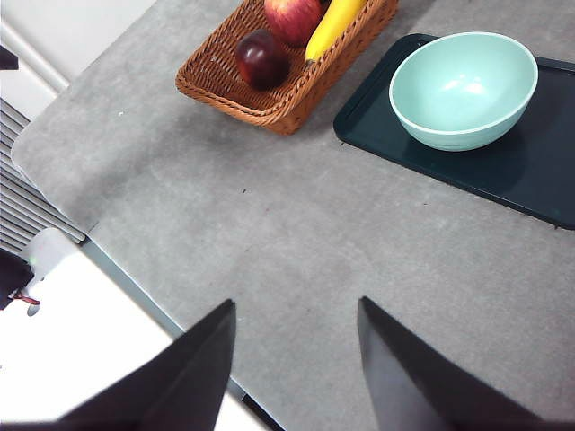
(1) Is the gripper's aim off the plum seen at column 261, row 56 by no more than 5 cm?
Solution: no
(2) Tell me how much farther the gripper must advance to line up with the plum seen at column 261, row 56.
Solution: 41.1 cm more.
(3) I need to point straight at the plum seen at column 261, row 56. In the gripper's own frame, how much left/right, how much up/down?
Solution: Shift 3.9 cm to the left and 7.3 cm up.
